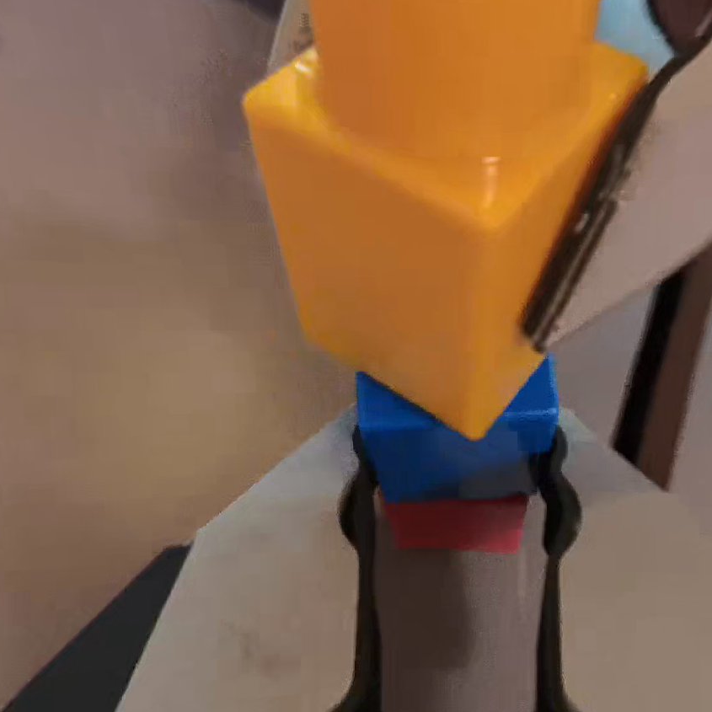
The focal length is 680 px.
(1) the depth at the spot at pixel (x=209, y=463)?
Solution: 0.184 metres
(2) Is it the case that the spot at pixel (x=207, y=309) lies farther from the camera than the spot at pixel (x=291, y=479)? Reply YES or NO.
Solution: YES
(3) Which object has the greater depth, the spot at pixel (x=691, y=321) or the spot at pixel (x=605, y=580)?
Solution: the spot at pixel (x=691, y=321)
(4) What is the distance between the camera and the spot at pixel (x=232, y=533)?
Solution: 0.096 metres
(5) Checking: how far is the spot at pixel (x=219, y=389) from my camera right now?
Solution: 0.195 metres
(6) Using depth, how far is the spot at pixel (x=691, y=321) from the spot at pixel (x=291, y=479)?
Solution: 0.172 metres
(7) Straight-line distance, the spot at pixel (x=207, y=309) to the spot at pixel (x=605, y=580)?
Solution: 0.152 metres
